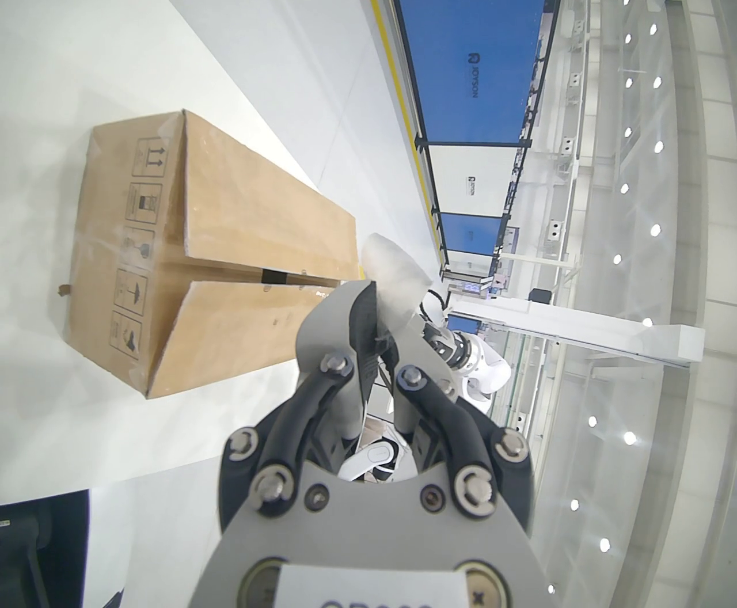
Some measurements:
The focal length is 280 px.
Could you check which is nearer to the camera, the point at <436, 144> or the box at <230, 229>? The box at <230, 229>
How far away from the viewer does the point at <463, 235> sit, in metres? Around 4.653 metres
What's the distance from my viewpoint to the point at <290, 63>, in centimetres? Around 120.0 centimetres
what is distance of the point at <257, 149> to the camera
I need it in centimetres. Around 44.4 centimetres
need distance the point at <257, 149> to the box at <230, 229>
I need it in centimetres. Around 29.1 centimetres
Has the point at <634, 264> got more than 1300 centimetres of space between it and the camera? No
